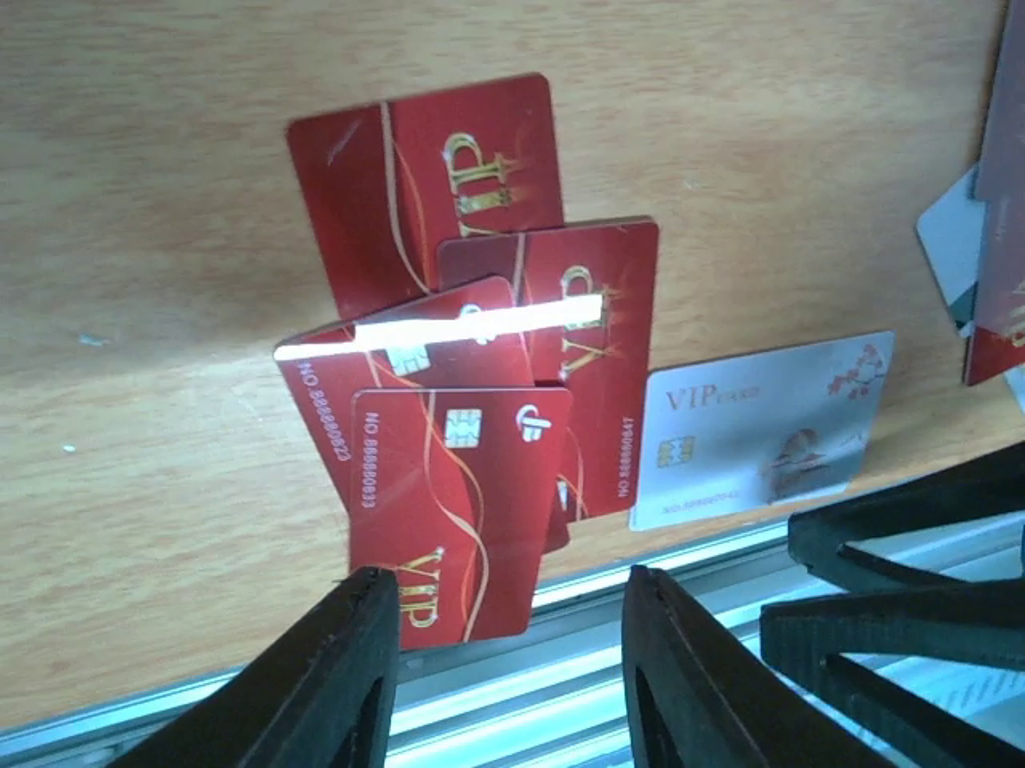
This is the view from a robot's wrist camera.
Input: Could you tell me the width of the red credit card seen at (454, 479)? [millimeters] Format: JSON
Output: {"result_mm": 54}
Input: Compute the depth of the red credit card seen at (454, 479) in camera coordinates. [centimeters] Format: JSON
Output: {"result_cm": 16.0}
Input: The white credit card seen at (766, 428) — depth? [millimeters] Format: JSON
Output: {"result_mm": 190}
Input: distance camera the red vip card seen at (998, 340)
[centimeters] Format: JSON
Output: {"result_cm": 20.5}
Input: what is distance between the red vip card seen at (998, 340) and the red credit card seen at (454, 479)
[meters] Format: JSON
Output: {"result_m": 0.186}
